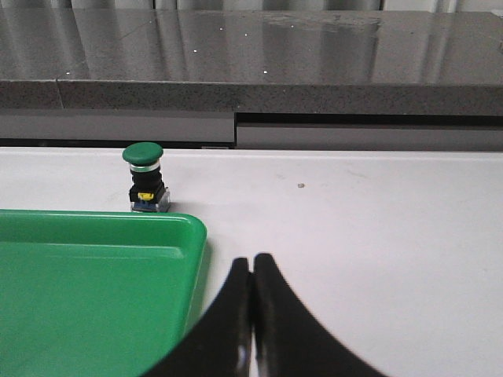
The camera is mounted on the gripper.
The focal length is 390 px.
Going 60 cm along the direction the fingers point: short of the green button located at column 140, row 153 still? True or false? False.
What's the camera's distance to the green tray located at column 97, row 284? Tell me briefly. It's 32.9 cm away.
In this wrist-cam shot, is the green tray located at column 97, row 284 on the left or the right side of the fingers? Tell me briefly. Pretty sure it's left.
In this wrist-cam shot, is the green button located at column 140, row 153 on the left or the right side of the fingers? Tell me briefly. Confirmed: left.
